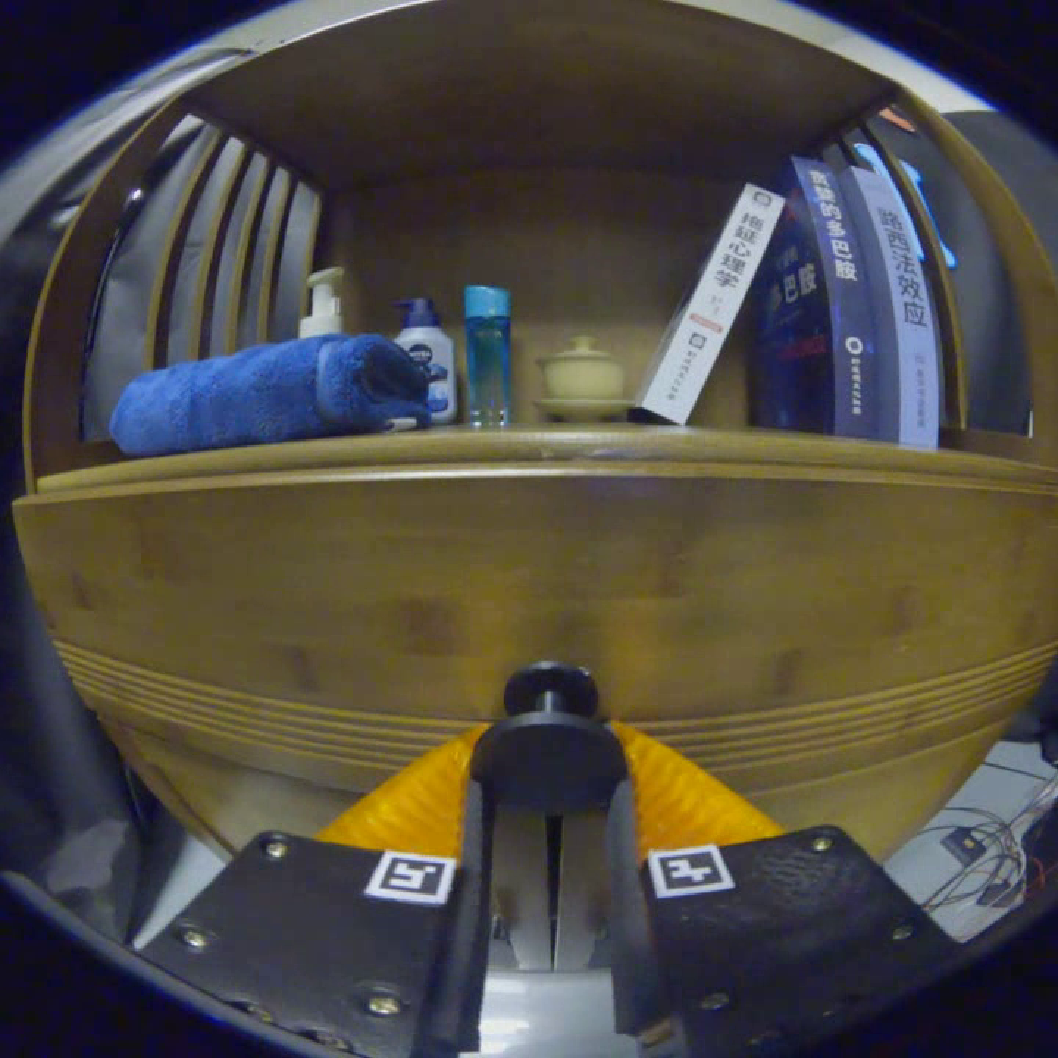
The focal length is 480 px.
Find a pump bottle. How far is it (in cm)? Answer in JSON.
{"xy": [322, 303], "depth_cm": 35.6}
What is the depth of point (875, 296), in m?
0.224
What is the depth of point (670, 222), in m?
0.404
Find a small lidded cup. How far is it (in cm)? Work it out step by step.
Pixel: (582, 378)
Edge pixels: (542, 378), (625, 378)
Size in pixels = 625 - 542 = 83 px
Physical size: about 6.6 cm
Depth = focal length * physical size / size in pixels = 480 * 6.6 / 83 = 38.2 cm
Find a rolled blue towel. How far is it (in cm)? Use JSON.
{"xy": [262, 394], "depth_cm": 18.1}
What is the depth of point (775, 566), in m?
0.124
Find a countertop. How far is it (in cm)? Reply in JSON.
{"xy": [556, 453], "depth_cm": 12.2}
